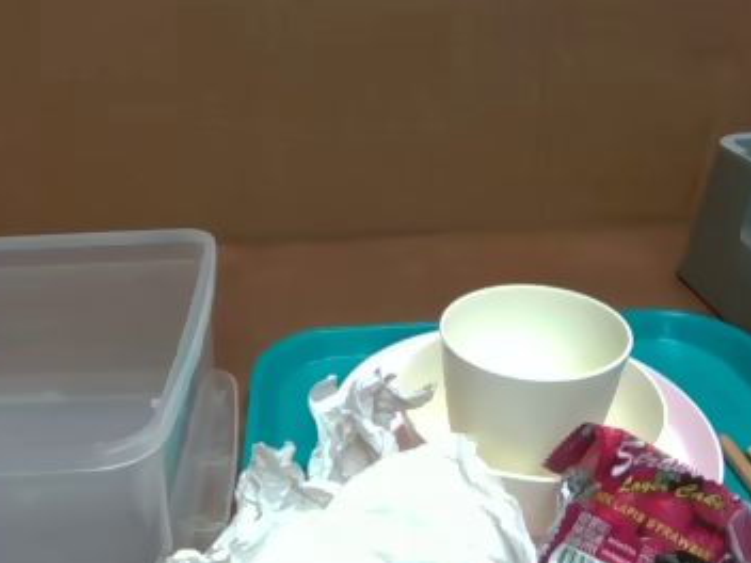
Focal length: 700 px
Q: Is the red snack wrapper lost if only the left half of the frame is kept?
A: Yes.
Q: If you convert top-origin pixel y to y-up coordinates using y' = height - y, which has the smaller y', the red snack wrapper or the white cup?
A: The red snack wrapper.
